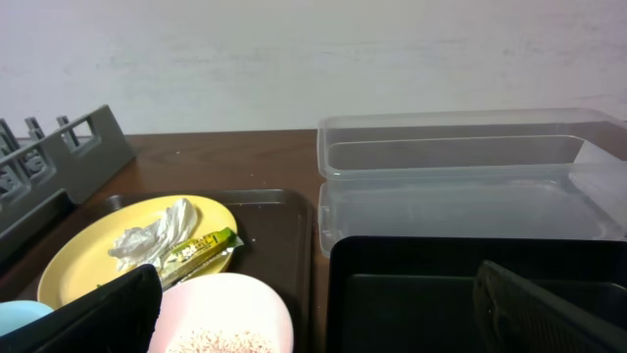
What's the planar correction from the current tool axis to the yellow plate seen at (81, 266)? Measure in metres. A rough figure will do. left: 0.24m, then down: 0.15m
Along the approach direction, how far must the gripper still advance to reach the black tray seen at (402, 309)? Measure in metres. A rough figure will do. 0.13m
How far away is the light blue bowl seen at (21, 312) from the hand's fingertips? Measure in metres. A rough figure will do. 0.27m
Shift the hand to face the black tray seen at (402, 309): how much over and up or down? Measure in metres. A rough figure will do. right: 0.08m, then down: 0.14m
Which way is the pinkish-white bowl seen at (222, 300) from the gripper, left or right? left
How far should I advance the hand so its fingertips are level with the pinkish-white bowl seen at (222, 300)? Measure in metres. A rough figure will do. 0.11m
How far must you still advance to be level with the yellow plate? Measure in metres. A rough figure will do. 0.18m
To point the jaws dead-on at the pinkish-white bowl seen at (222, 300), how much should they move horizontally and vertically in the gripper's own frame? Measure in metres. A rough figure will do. left: 0.07m, then down: 0.12m
